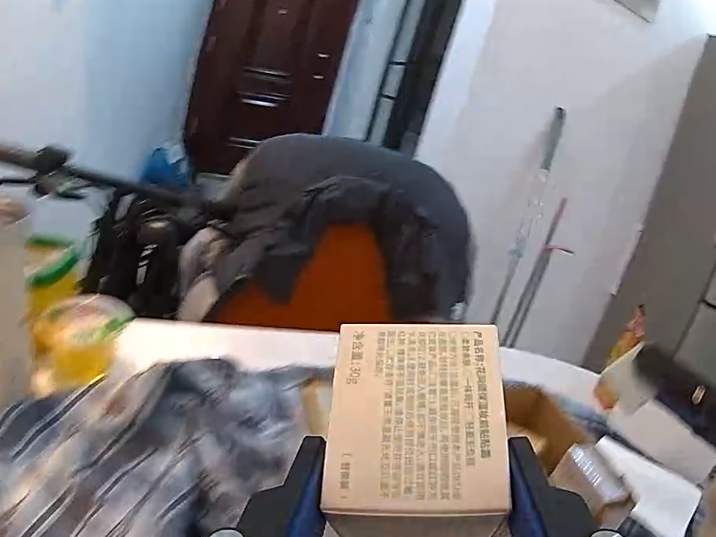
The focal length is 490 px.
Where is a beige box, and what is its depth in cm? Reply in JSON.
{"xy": [414, 423], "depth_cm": 11.4}
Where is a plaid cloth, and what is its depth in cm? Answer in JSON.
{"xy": [101, 503], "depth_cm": 26.2}
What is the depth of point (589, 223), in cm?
183.5
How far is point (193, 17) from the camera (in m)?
2.662
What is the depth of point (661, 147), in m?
1.752
